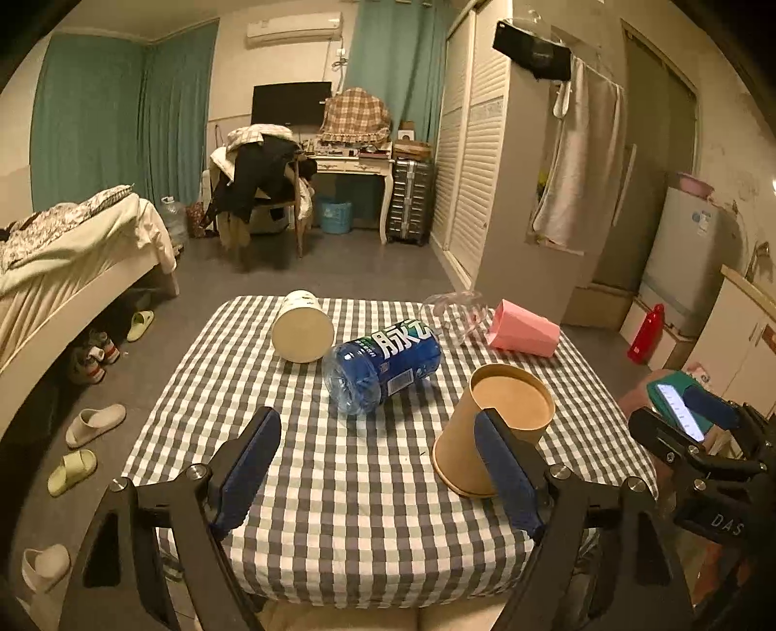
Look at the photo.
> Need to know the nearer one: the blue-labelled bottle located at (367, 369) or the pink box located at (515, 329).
blue-labelled bottle
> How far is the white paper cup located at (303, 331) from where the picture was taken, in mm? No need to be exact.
328
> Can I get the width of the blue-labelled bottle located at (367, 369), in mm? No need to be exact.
60
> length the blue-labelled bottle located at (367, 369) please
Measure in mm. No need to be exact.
122
